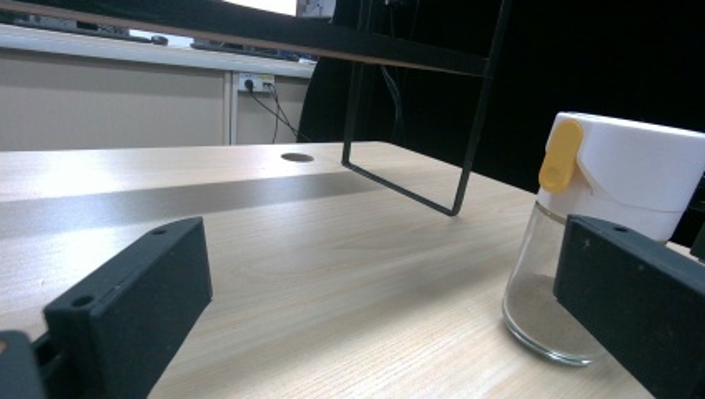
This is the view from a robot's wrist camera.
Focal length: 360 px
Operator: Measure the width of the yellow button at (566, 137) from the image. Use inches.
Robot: 0.6 inches
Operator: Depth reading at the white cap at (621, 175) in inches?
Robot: 6.7 inches
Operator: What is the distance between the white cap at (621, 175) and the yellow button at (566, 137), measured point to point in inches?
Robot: 1.2 inches
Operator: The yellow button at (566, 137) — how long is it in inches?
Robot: 1.5 inches
